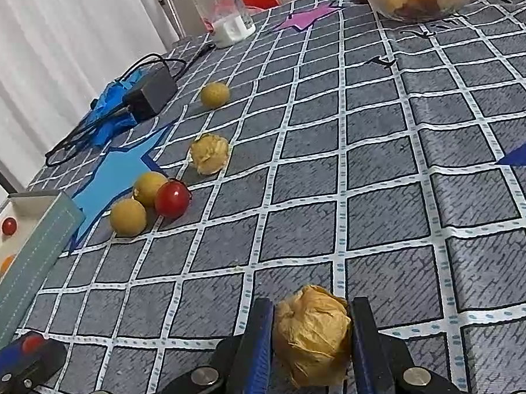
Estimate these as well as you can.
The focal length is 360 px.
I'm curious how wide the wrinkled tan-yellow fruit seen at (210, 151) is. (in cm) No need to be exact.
Somewhere near 3 centimetres.
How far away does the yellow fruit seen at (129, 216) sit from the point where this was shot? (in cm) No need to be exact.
Roughly 21 centimetres from the viewpoint.
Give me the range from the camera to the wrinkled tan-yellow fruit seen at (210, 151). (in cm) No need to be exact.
23 centimetres.
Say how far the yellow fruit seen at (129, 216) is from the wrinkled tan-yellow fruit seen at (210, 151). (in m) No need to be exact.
Estimated: 0.07 metres.
